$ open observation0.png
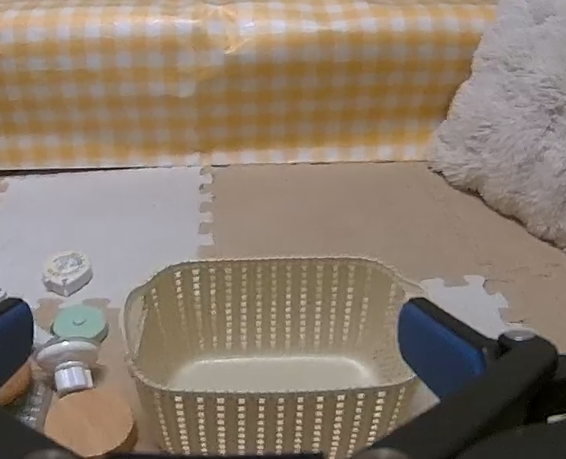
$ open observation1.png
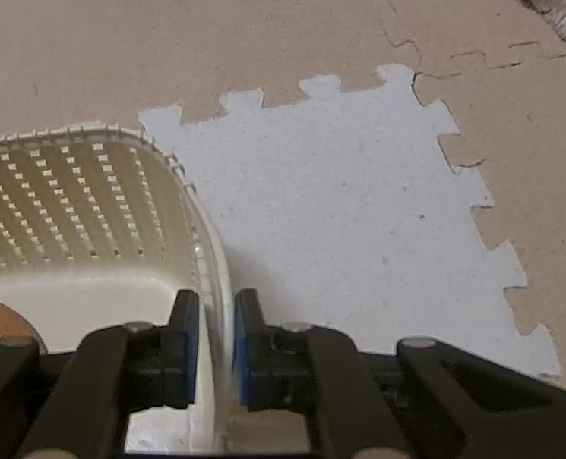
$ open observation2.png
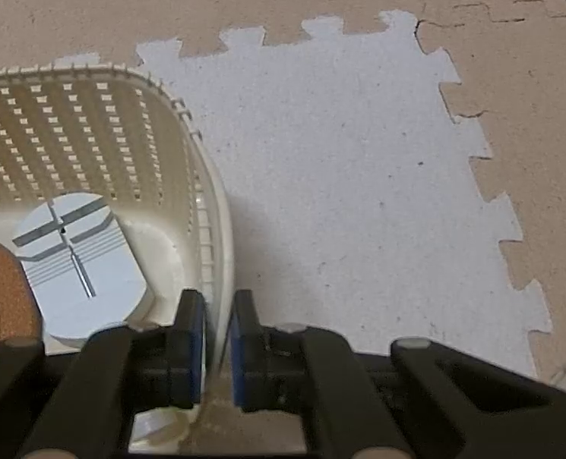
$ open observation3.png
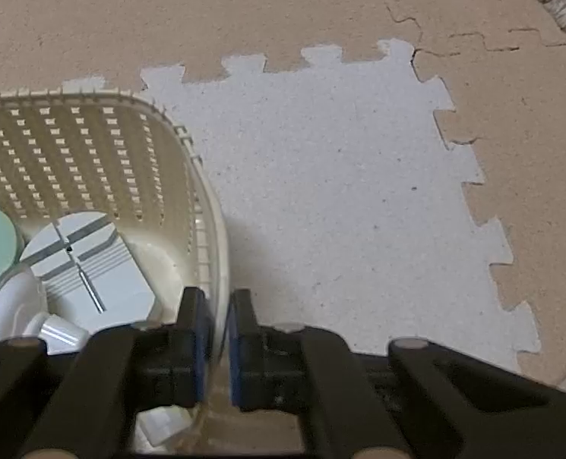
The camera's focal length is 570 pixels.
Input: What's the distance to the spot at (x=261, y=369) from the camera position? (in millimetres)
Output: 96
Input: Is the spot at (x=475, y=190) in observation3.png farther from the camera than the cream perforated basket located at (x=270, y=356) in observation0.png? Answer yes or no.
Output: No
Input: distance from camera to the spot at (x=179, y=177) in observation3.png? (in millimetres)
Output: 207
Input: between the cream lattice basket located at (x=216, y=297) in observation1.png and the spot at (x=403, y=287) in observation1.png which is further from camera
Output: spot at (x=403, y=287) in observation1.png
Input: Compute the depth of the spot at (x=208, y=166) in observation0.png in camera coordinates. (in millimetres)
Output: 773
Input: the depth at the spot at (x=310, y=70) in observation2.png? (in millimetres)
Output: 295
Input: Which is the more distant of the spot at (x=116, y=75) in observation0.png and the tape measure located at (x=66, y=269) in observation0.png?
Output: spot at (x=116, y=75) in observation0.png
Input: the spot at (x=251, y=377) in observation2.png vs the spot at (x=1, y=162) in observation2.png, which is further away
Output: spot at (x=1, y=162) in observation2.png
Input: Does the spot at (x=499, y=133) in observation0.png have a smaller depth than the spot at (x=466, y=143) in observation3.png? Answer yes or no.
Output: No
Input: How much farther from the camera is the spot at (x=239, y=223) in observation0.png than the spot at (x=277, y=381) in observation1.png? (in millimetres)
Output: 558
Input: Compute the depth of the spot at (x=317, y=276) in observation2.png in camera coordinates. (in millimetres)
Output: 253
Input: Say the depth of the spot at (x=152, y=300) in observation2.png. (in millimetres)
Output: 233
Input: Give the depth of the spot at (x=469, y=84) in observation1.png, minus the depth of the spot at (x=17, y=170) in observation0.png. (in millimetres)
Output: -430
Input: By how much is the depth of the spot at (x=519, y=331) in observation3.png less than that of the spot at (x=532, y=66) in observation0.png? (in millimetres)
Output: 331
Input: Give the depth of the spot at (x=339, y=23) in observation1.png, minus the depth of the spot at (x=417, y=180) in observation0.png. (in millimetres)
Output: -405
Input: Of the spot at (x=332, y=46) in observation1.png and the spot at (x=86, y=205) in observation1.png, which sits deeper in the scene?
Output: spot at (x=332, y=46) in observation1.png
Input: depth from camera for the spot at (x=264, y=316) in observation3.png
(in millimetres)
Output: 257
